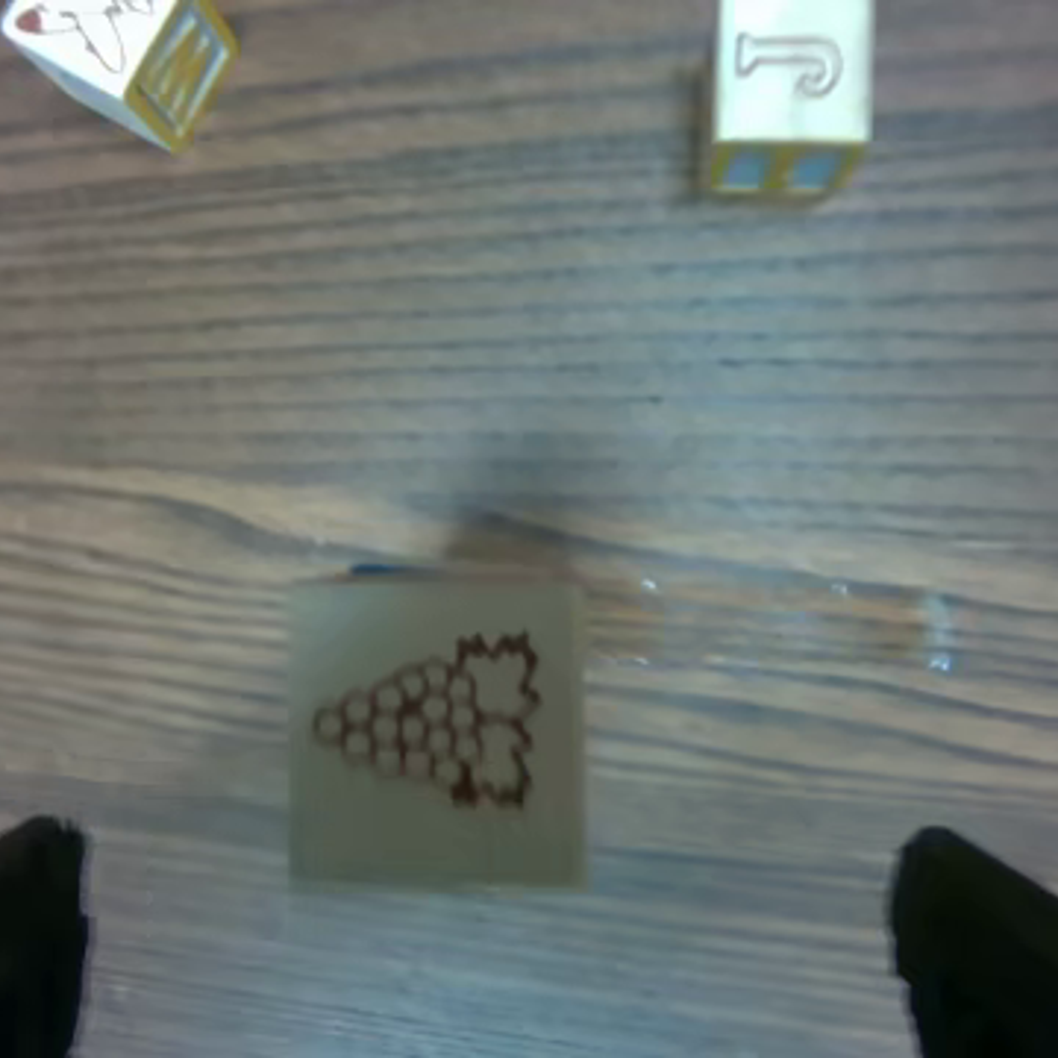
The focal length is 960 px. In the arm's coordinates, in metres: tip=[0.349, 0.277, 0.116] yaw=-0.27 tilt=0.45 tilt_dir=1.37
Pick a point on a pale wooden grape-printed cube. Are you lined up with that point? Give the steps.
Pale wooden grape-printed cube: at (133, 54)
Going straight down, the gripper lands at: (512, 875)
Error right in the image ≈ -0.080 m
Error up in the image ≈ 0.133 m
Image right, in the arm's axes = (cos(yaw), sin(yaw)) = (cos(-0.27), sin(-0.27)) = (0.964, -0.267)
Image up, in the arm's axes = (-sin(yaw), cos(yaw)) = (0.267, 0.964)
Move = error right * image right + error up * image up = -0.080 * (0.964, -0.267) + 0.133 * (0.267, 0.964) = (-0.042, 0.150) m
New position = tip + move = (0.349, 0.277) + (-0.042, 0.150) = (0.307, 0.427) m
Length of the move = sqrt((-0.042)^2 + 0.150^2) = 0.156 m
Lined up (within 0.02 m)? 0.156 >= 0.02, so no
